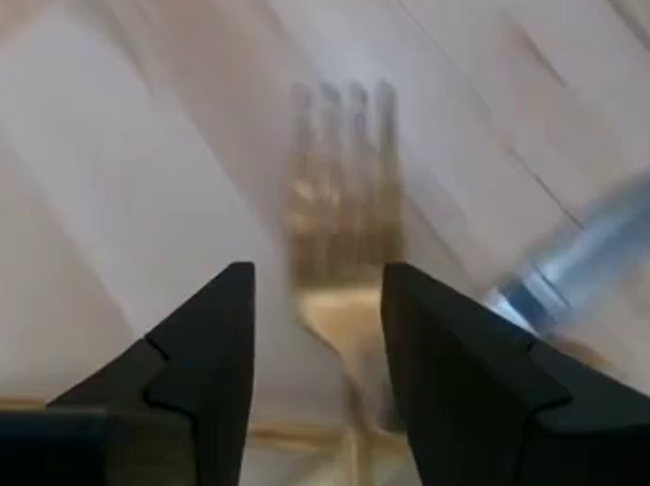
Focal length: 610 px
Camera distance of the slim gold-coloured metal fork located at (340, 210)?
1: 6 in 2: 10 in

1: 6 in

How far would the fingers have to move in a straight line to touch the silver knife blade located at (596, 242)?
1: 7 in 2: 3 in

2: 3 in

